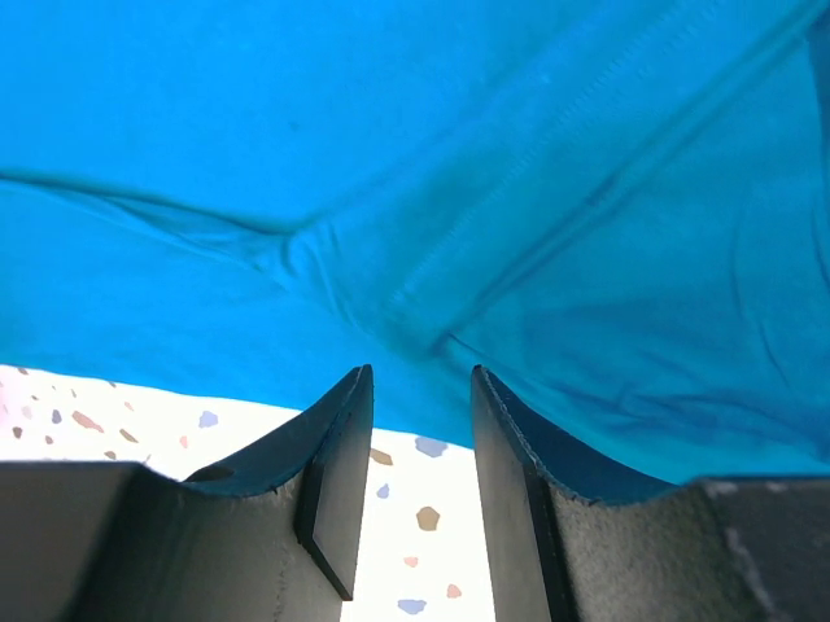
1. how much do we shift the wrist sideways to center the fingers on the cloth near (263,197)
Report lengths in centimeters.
6.6 to the left
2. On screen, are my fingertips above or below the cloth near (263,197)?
below
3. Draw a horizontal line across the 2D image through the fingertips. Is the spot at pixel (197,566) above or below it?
below
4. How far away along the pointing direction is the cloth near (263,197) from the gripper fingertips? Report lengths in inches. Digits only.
3.6
